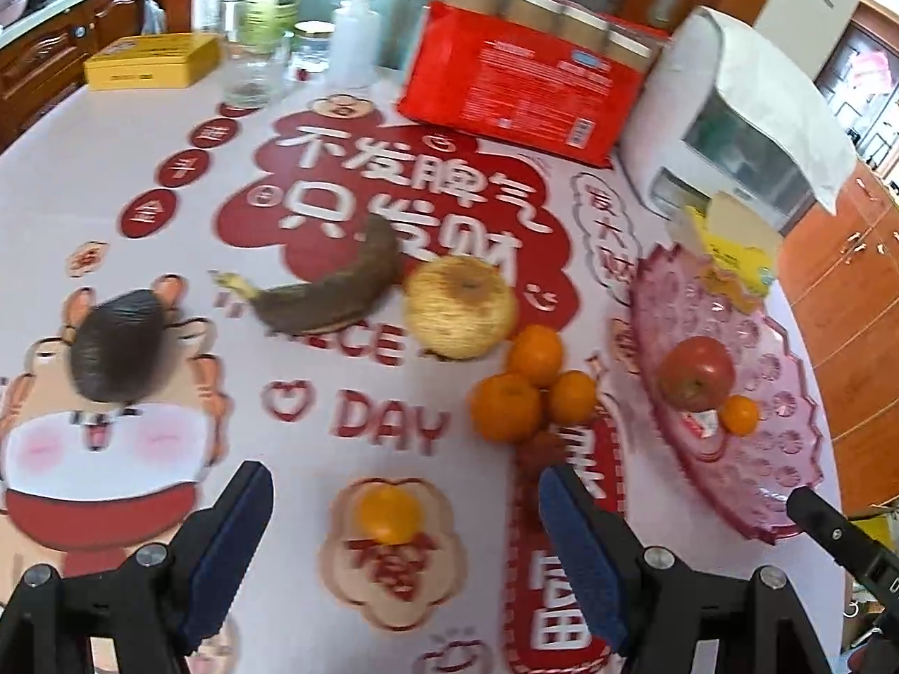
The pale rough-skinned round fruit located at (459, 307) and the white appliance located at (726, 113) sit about 43 cm from each other.
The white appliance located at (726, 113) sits 33 cm from the camera.
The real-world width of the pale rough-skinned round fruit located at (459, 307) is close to 7 cm.
